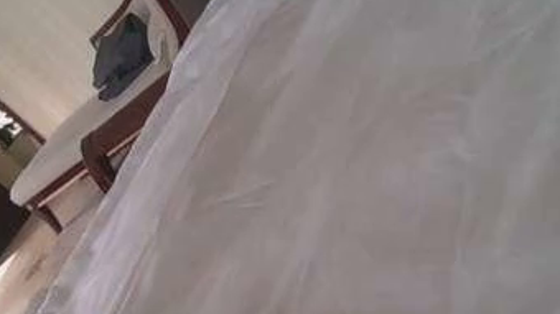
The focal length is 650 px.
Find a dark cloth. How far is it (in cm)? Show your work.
Pixel: (124, 55)
Edges: (94, 82), (146, 30)
Apparent span = √((146 − 94)² + (82 − 30)²) = 74 px
Real span ≈ 38.3 cm
Depth = focal length × real span / apparent span = 650 × 38.3 / 74 = 336.4 cm
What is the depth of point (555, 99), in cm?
33.3
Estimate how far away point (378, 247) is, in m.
0.36
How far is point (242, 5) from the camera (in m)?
1.07
